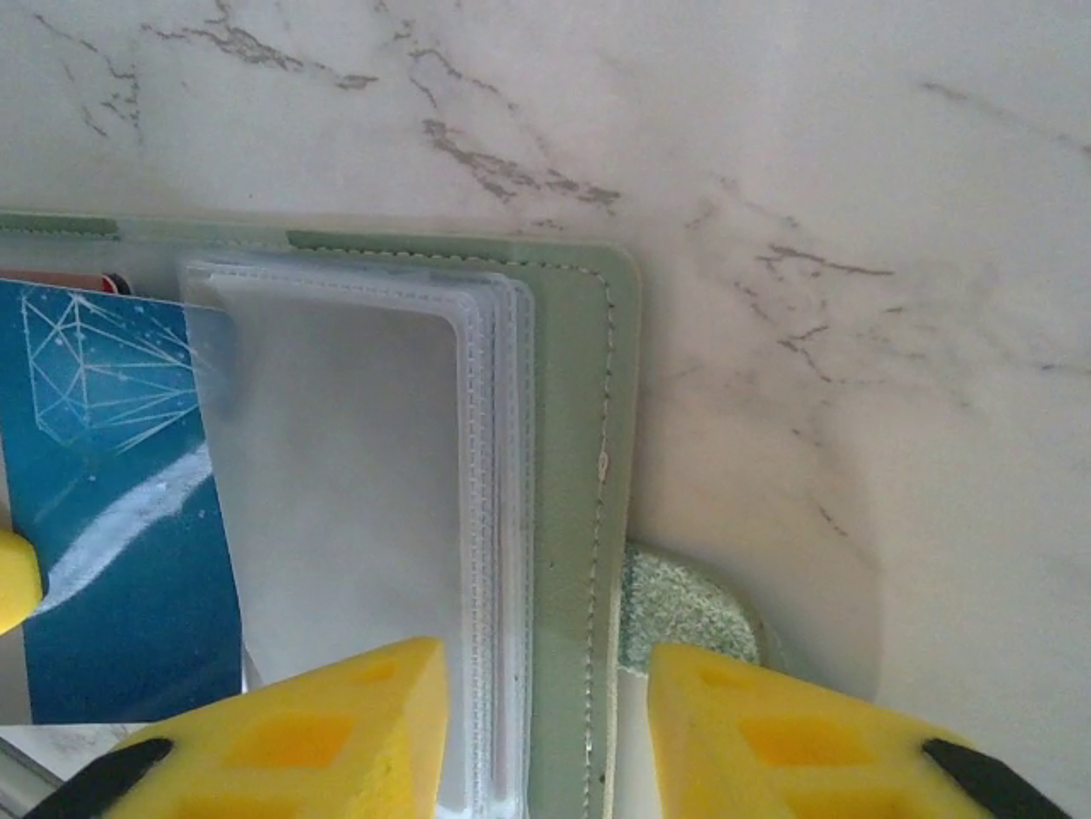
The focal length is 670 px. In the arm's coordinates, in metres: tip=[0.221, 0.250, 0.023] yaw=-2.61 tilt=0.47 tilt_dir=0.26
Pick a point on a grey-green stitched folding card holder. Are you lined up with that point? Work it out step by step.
Grey-green stitched folding card holder: at (577, 495)
Spot straight below the gripper: (569, 647)
Gap right in the image ~ 0.000 m
Gap up in the image ~ 0.023 m
Image right, in the arm's axes = (cos(yaw), sin(yaw)) = (cos(-2.61), sin(-2.61)) = (-0.862, -0.507)
Image up, in the arm's axes = (-sin(yaw), cos(yaw)) = (0.507, -0.862)
Move = gap right * image right + gap up * image up = 0.000 * (-0.862, -0.507) + 0.023 * (0.507, -0.862) = (0.012, -0.020) m
New position = tip + move = (0.221, 0.250) + (0.012, -0.020) = (0.233, 0.230) m
Distance to move = sqrt(0.012**2 + (-0.020)**2) = 0.023 m
Lined up (within 0.02 m)? 0.023 >= 0.02, so no
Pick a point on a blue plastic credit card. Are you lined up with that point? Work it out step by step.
Blue plastic credit card: at (103, 514)
Spot straight below the gripper: (569, 647)
Gap right in the image ~ -0.080 m
Gap up in the image ~ 0.011 m
Image right, in the arm's axes = (cos(yaw), sin(yaw)) = (cos(-2.61), sin(-2.61)) = (-0.862, -0.507)
Image up, in the arm's axes = (-sin(yaw), cos(yaw)) = (0.507, -0.862)
Move = gap right * image right + gap up * image up = -0.080 * (-0.862, -0.507) + 0.011 * (0.507, -0.862) = (0.075, 0.031) m
New position = tip + move = (0.221, 0.250) + (0.075, 0.031) = (0.296, 0.281) m
Distance to move = sqrt(0.075**2 + 0.031**2) = 0.081 m
Lined up (within 0.02 m)? 0.081 >= 0.02, so no
